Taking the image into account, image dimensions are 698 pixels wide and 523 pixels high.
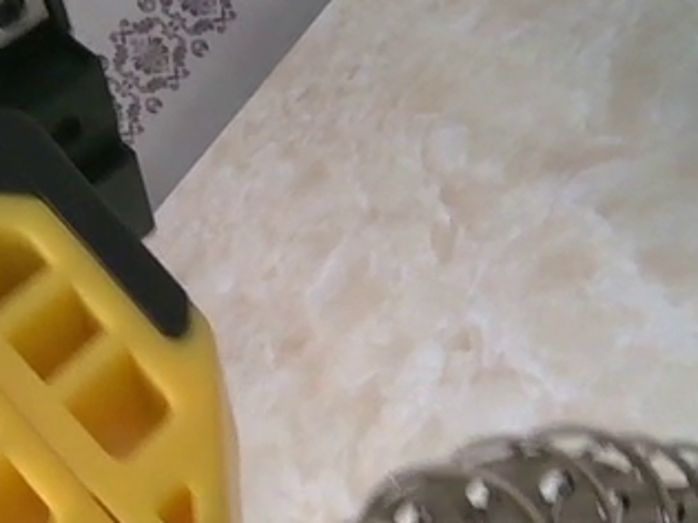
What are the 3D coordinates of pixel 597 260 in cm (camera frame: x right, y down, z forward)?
(9.9, 0.0, 36.6)

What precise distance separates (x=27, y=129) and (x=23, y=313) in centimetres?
2.5

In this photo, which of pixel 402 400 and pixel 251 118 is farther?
pixel 251 118

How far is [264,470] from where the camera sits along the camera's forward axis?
43.3 centimetres

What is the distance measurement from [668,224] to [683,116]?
5.3cm

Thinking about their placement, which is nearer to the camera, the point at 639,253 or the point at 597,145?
the point at 639,253

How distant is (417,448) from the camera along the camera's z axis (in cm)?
37.3

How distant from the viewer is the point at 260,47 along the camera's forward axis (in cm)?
73.0

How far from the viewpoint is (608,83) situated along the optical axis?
0.419m

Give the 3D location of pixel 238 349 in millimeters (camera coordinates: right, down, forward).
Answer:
(-65, 52, 508)

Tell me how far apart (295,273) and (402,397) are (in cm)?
13.8

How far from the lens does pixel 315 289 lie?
48.7 centimetres

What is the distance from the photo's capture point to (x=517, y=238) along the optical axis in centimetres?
40.3

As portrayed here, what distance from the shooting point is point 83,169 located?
0.160m

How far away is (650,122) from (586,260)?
0.067 m

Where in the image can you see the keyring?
(612, 517)

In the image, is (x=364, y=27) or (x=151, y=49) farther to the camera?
(x=151, y=49)

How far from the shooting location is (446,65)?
52.1 cm
